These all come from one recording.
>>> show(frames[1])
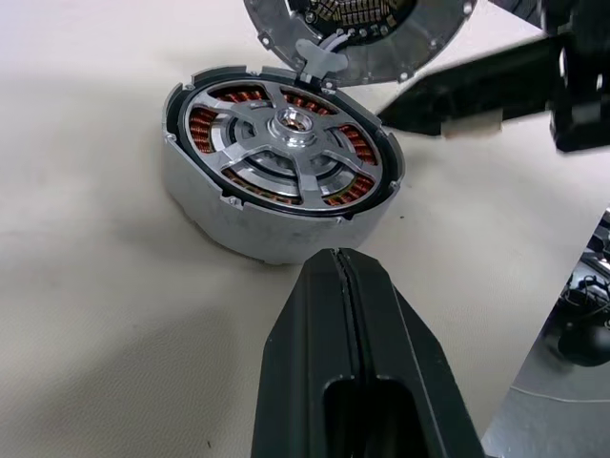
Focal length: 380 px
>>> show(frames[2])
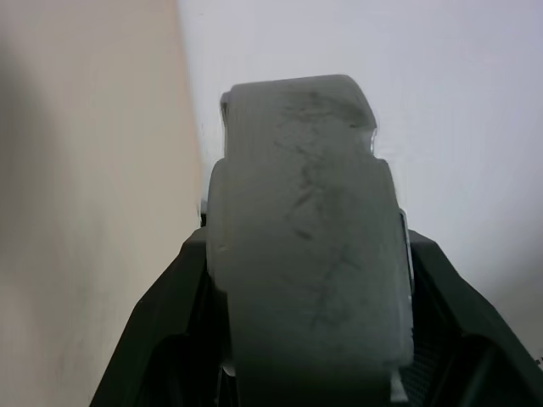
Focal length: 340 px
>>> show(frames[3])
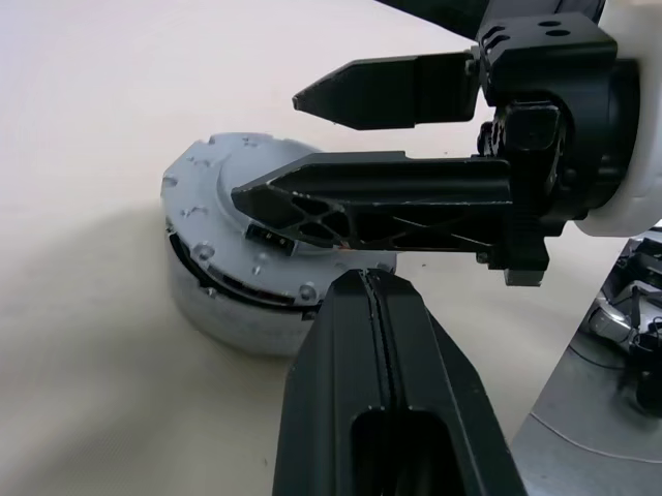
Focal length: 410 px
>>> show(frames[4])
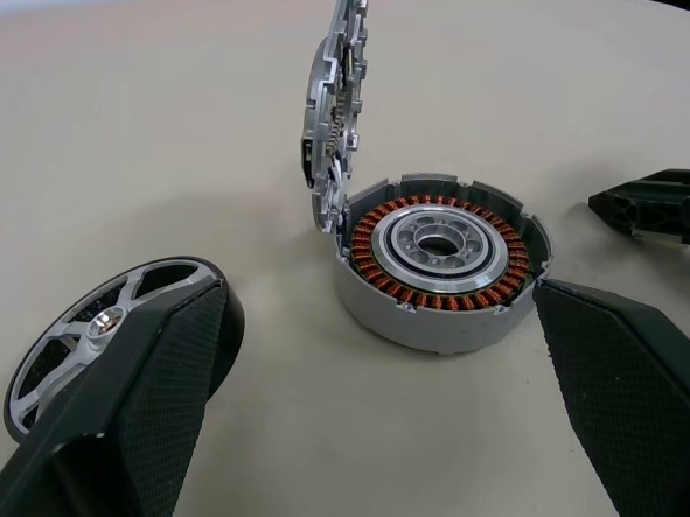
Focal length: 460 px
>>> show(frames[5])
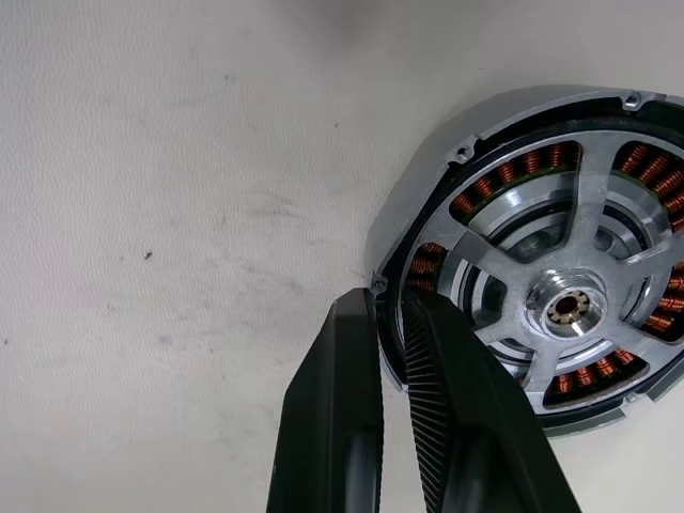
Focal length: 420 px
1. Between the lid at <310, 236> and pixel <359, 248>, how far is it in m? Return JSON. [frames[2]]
{"result_m": 0.009}
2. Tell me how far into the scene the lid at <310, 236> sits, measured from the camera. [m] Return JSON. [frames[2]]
{"result_m": 0.062}
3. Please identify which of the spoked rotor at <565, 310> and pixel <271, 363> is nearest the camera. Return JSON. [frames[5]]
{"result": "spoked rotor at <565, 310>"}
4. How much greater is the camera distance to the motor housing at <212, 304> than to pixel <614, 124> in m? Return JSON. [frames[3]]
{"result_m": 0.041}
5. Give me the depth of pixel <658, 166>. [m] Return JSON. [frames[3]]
{"result_m": 0.093}
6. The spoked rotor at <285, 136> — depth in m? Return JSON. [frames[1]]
{"result_m": 0.143}
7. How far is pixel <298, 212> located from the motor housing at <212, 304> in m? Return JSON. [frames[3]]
{"result_m": 0.049}
